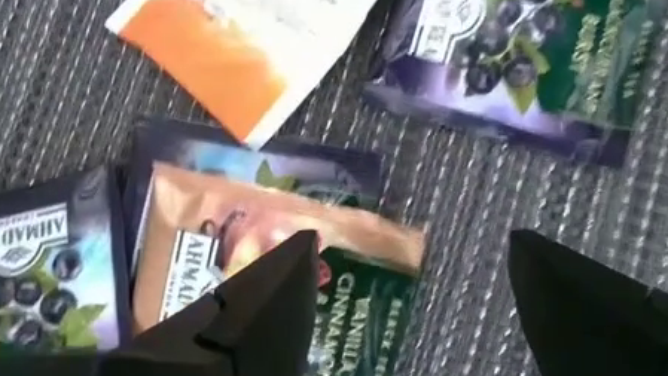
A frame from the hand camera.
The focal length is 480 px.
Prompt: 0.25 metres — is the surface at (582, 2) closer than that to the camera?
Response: Yes.

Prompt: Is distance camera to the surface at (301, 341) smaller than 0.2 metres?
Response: Yes.

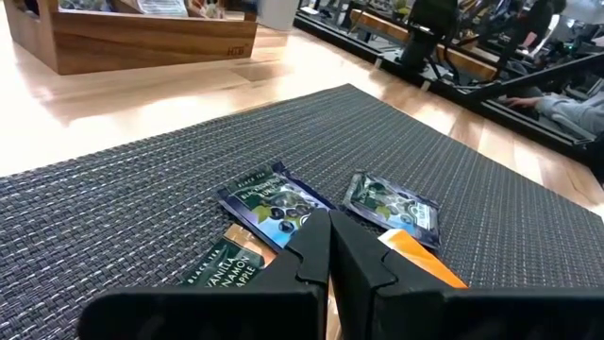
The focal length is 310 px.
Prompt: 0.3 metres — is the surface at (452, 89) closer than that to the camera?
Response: No.

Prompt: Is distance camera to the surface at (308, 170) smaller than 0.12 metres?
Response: No.

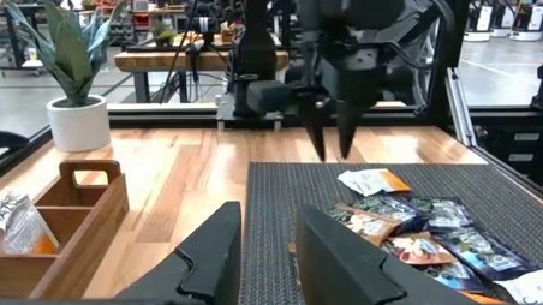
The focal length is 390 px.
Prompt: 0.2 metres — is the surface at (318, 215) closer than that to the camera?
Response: Yes.

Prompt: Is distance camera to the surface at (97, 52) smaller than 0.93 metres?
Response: Yes.

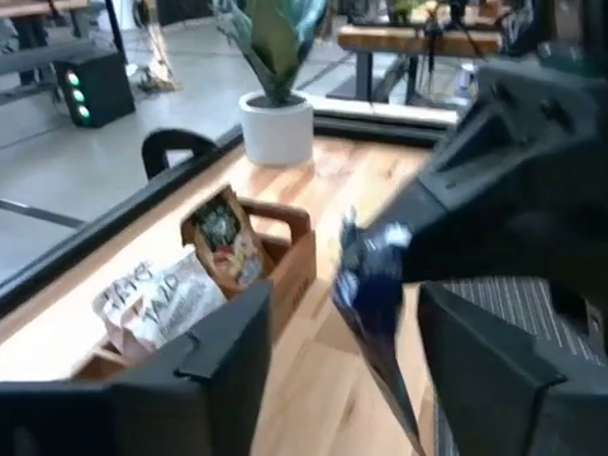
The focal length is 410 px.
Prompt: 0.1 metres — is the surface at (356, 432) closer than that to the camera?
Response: No.

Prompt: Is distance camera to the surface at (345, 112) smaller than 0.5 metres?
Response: No.

